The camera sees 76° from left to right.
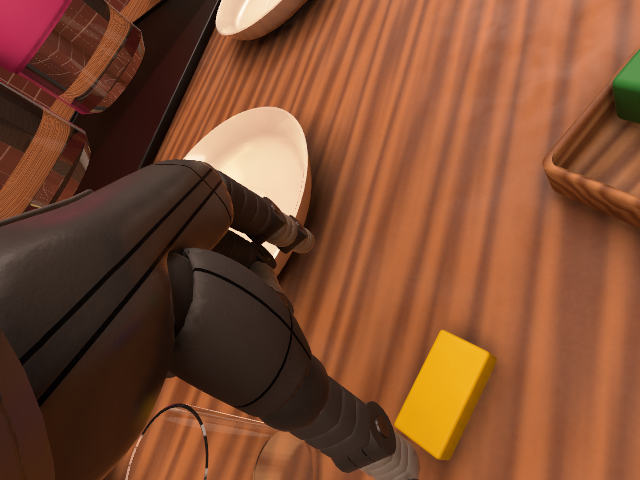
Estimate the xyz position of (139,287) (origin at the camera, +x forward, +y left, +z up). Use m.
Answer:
(0.064, 0.028, -0.007)

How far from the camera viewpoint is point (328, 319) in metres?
0.301

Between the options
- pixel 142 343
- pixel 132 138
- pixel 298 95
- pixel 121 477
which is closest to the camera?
pixel 142 343

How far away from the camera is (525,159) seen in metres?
0.259

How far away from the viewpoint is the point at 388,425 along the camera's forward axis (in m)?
0.113

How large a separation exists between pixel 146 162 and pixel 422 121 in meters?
0.462

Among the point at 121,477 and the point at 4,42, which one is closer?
the point at 121,477

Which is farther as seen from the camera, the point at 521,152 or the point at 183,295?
the point at 521,152

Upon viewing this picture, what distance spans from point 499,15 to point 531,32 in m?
0.040

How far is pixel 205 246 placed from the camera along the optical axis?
3.72 inches

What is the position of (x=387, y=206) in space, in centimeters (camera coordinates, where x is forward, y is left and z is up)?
(31.2, -5.2, 2.6)

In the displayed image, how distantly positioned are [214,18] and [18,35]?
1.230 feet

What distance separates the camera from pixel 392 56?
38.6 centimetres

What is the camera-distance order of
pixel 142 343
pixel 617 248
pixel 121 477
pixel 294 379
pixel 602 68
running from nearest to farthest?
pixel 142 343, pixel 294 379, pixel 617 248, pixel 602 68, pixel 121 477

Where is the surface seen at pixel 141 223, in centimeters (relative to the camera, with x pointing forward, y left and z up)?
(7.4, 3.3, 0.3)

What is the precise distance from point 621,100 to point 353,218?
183 mm

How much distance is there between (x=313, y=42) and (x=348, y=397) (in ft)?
1.567

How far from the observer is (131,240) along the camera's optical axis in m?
0.069

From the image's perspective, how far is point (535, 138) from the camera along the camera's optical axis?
10.28 inches

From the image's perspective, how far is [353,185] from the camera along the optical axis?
345mm

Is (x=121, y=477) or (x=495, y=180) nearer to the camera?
(x=495, y=180)

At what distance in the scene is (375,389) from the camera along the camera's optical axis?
256 mm

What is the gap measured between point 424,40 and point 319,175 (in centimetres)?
15.4
